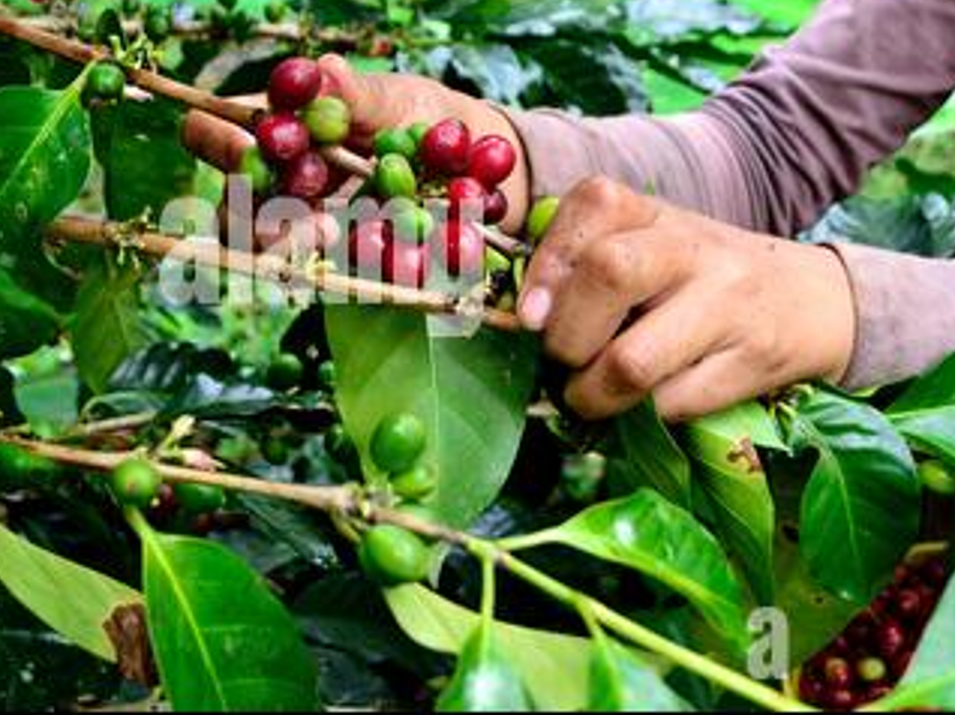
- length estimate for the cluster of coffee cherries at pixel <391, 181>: 4 inches.
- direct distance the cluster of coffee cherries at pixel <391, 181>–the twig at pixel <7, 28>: 5 inches.
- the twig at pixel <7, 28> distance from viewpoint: 26 inches.
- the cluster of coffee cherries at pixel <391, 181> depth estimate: 26 inches.
